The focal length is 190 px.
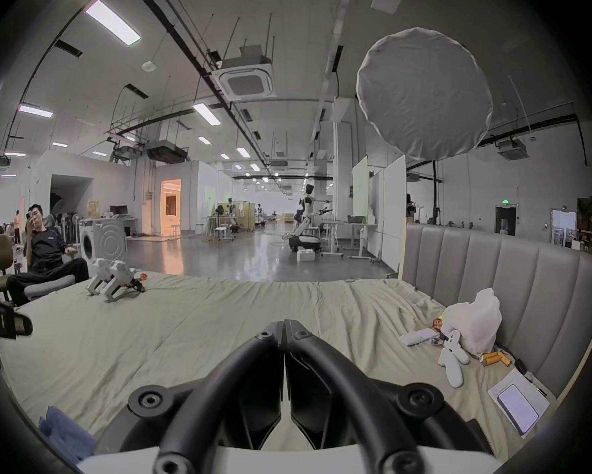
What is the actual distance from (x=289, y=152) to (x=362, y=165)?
475.3 cm

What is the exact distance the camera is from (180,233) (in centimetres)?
628.3

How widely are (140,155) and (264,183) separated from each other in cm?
531.4

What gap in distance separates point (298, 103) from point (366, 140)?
2711 mm

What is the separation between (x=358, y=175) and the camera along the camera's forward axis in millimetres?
4082

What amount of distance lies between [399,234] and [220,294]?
2.604 m

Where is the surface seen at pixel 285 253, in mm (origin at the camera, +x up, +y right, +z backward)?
(-369, -245, -4218)

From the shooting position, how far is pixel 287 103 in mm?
5490

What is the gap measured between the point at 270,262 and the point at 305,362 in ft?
11.388

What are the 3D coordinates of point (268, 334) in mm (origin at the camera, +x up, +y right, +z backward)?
(-47, -13, -84)

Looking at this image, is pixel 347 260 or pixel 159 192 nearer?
pixel 347 260

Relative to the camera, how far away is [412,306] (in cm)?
67.3

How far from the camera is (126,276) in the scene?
65.6 cm

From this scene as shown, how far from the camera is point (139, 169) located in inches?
212.23

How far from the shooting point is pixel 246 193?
7.308m

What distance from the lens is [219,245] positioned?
4974 mm

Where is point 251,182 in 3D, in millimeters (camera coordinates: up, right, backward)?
(2178, -1764, -7263)

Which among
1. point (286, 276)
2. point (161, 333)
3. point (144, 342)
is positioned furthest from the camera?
point (286, 276)

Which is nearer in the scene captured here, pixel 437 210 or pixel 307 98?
pixel 437 210

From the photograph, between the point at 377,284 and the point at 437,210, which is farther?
the point at 437,210

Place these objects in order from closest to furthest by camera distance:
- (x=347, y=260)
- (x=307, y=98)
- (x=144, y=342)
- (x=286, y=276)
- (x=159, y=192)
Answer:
(x=144, y=342), (x=286, y=276), (x=347, y=260), (x=307, y=98), (x=159, y=192)

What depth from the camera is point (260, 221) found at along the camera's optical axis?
7028 millimetres

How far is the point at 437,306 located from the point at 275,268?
8.832 ft
